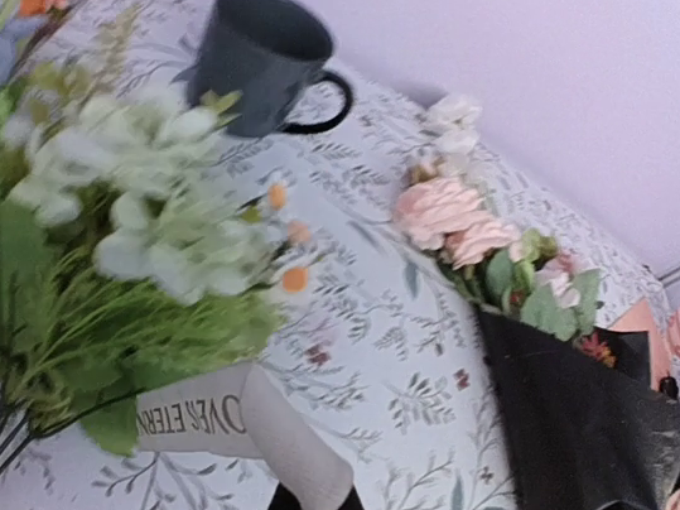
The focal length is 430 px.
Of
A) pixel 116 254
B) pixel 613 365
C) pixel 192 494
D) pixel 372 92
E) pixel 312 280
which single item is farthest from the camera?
pixel 372 92

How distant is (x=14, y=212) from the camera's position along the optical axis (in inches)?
5.06

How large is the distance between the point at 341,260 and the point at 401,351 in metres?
0.08

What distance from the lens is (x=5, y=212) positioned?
0.13 m

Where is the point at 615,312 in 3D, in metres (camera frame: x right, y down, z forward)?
(0.407, 0.084, 0.544)

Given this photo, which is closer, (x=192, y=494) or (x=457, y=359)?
(x=192, y=494)

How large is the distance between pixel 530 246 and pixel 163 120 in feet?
1.18

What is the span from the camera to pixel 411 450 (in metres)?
0.27

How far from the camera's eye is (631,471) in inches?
9.55

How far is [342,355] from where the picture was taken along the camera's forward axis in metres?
0.27

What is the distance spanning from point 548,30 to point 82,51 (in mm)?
474

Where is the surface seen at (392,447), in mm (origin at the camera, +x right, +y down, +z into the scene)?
(36, 125, 260)

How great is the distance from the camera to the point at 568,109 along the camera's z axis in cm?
49.6

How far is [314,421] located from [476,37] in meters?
0.43

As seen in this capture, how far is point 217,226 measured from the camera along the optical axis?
0.14 meters

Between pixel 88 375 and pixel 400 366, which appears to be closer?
pixel 88 375

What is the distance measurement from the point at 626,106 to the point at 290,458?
617mm

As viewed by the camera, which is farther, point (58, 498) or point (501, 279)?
point (501, 279)

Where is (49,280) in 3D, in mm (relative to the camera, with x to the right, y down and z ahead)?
(-109, 10, 137)

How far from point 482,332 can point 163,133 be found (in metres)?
0.32

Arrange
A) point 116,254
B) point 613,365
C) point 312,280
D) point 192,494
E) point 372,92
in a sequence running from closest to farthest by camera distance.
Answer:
point 116,254 < point 192,494 < point 312,280 < point 613,365 < point 372,92

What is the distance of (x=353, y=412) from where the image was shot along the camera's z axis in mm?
258

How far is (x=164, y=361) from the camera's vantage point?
0.526 feet
